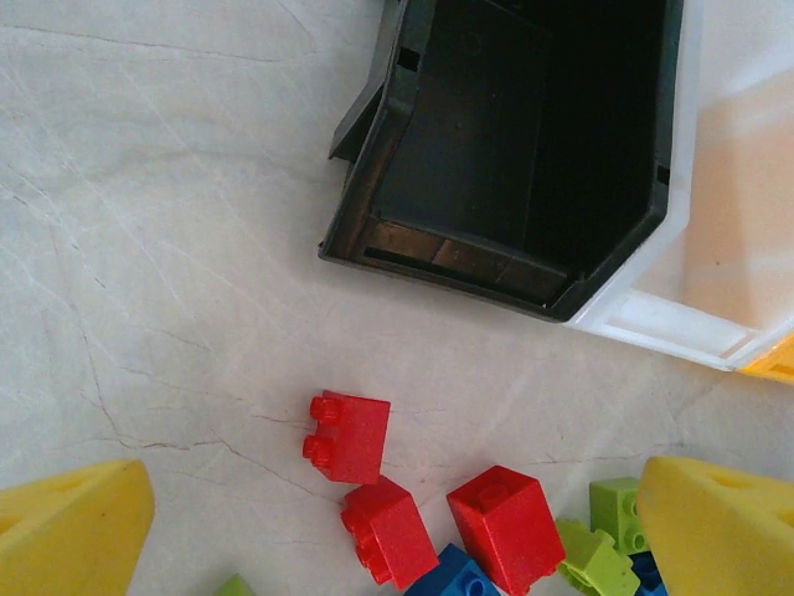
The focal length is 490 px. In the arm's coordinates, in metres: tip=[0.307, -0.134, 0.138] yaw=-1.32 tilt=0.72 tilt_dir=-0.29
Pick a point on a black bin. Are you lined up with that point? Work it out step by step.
Black bin: pixel (472, 162)
Where the gripper would land if lowered vertically: (271, 423)
Gap right in the picture ≈ 0.095 m
Gap up in the picture ≈ 0.126 m
Picture right, in the arm's axes = (cos(yaw), sin(yaw)) = (cos(-1.32), sin(-1.32)) = (0.248, -0.969)
Picture up, in the arm's axes = (-sin(yaw), cos(yaw)) = (0.969, 0.248)
Move = gap right × picture right + gap up × picture up = 0.095 × (0.248, -0.969) + 0.126 × (0.969, 0.248) = (0.146, -0.061) m
Goal = tip + move = (0.307, -0.134) + (0.146, -0.061) = (0.453, -0.195) m
Distance to move = √(0.146² + (-0.061)²) = 0.158 m
Lined up (within 0.02 m)? 0.158 ≥ 0.02, so no
